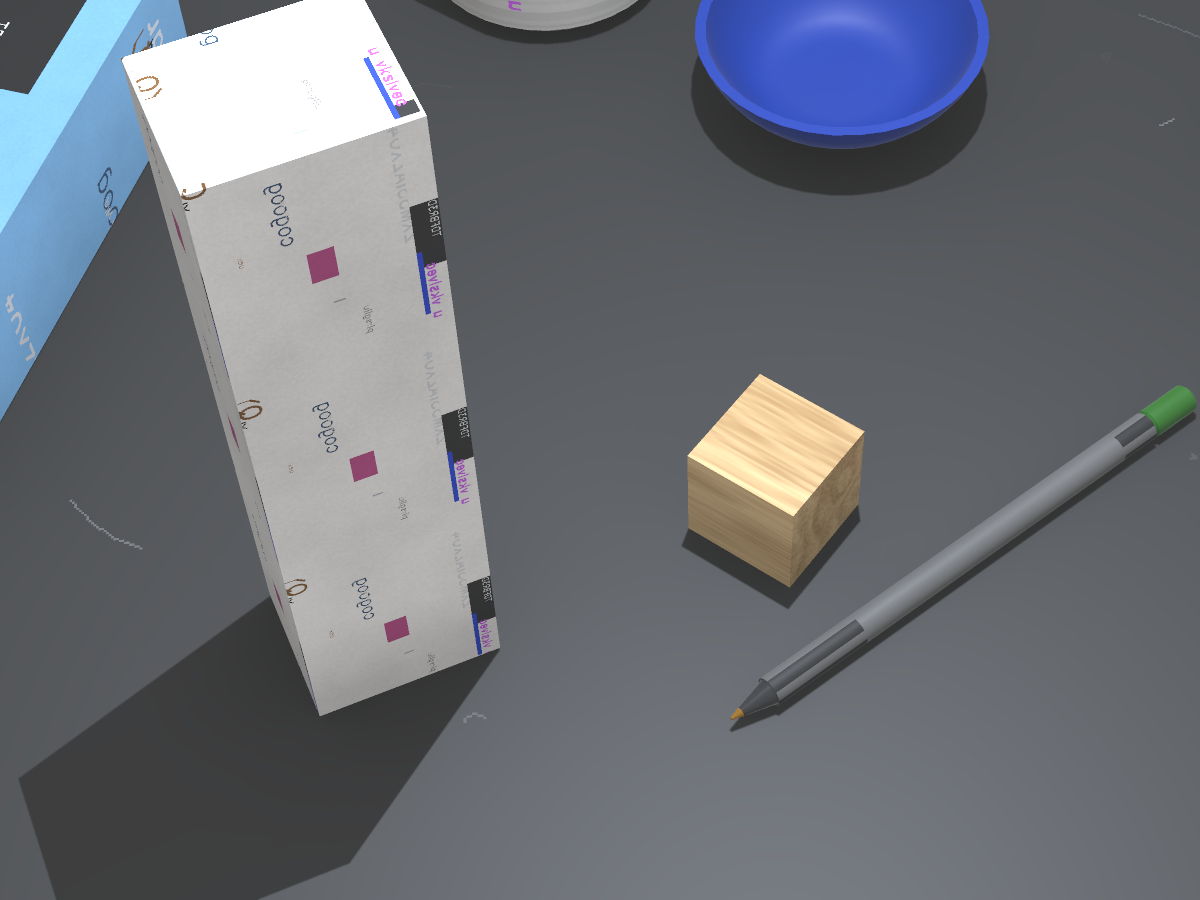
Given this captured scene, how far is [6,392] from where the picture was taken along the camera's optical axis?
613mm

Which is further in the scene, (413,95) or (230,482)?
(230,482)

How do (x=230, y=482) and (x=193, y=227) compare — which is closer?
(x=193, y=227)

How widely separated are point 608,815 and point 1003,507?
126 mm

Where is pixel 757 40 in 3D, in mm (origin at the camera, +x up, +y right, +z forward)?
(118, 45, 677)

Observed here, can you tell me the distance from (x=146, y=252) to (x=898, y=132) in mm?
208

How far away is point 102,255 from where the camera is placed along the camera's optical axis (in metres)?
0.647

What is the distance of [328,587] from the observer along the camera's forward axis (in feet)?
1.701

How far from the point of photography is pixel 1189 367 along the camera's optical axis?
0.609 meters

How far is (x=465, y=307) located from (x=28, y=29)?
0.457 ft

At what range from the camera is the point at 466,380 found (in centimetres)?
61.6

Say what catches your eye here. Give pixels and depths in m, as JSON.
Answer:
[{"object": "box", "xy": [327, 334], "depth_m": 0.455}, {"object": "pen", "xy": [967, 552], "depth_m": 0.569}]

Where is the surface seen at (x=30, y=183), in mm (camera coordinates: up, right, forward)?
(68, -145, 600)

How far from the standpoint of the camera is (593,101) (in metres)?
0.675

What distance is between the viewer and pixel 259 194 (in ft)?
1.374

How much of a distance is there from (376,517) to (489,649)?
2.79 inches

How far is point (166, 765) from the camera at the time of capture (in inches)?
21.71
